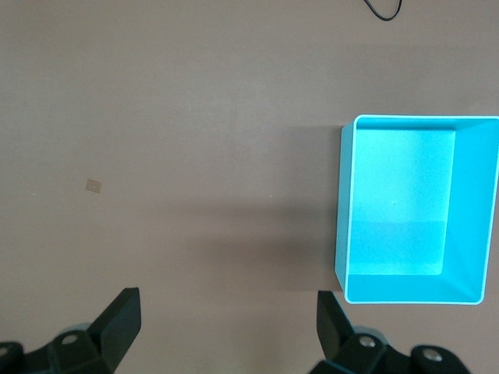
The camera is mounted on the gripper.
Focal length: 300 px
The gap between the jaw tips and the bin located at 342,202 is about 17.4in.
